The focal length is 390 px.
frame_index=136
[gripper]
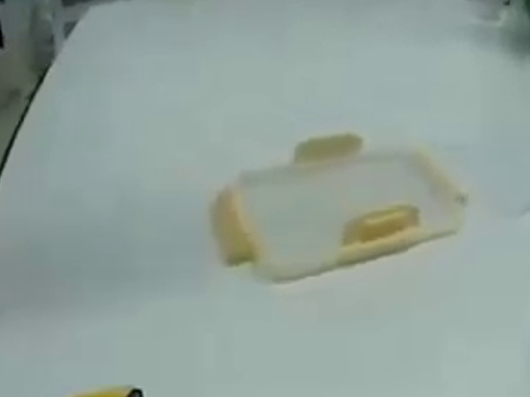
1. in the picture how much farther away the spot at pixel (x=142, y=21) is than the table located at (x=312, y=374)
54.3 cm
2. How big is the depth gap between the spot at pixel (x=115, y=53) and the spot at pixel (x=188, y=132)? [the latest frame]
19.9 cm
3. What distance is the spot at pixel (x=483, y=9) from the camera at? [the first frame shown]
87.9 cm
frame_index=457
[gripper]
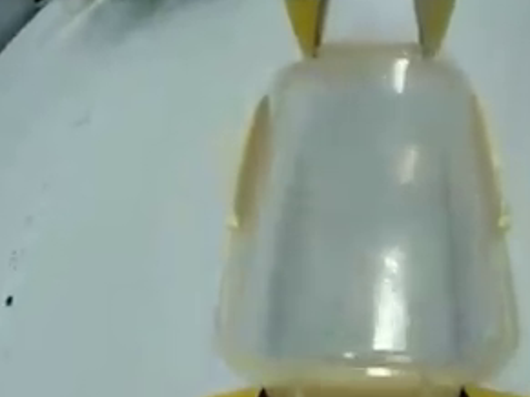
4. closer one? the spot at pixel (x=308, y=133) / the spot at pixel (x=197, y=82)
The spot at pixel (x=308, y=133)
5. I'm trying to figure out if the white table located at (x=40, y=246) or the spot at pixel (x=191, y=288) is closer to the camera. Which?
The spot at pixel (x=191, y=288)
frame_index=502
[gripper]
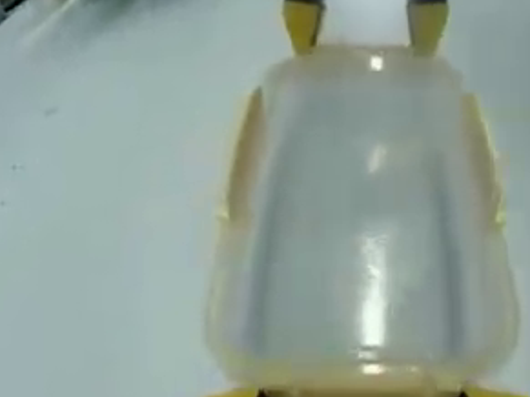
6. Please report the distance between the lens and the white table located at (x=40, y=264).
25.6 cm
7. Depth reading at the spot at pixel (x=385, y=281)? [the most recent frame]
19.5 cm
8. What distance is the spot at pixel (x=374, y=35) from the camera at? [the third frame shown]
34.8 cm
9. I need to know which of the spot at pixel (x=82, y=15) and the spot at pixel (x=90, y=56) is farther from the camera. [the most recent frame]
The spot at pixel (x=82, y=15)
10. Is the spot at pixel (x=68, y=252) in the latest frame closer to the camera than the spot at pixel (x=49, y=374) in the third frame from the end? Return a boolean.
False
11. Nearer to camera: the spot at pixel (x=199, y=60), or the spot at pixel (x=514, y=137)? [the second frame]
The spot at pixel (x=514, y=137)
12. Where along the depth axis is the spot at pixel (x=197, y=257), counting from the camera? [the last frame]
23.2 cm
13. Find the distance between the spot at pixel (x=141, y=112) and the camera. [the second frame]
37.6 cm
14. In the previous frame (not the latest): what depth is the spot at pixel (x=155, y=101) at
37.9 cm
